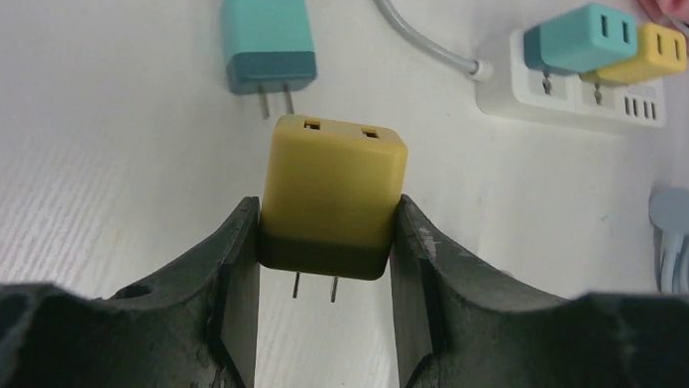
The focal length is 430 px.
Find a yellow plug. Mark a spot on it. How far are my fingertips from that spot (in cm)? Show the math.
Where the fingertips would meet: at (329, 205), depth: about 14.9 cm
Yellow plug: at (338, 160), depth: about 12.3 cm
Ahead = object depth - fingertip depth = 12.3 - 14.9 = -2.6 cm
Right of the fingertips: about 0.3 cm
Down from the fingertips: about -1.6 cm
Straight-line distance = sqrt(ahead^2 + right^2 + down^2) = sqrt((-2.6)^2 + 0.3^2 + (-1.6)^2) = 3.1 cm
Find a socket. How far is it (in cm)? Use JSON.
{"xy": [524, 94], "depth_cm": 26.2}
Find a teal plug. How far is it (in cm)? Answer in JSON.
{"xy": [577, 43], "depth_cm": 23.5}
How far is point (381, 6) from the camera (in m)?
0.259
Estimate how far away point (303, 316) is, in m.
0.220
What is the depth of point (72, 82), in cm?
18.9
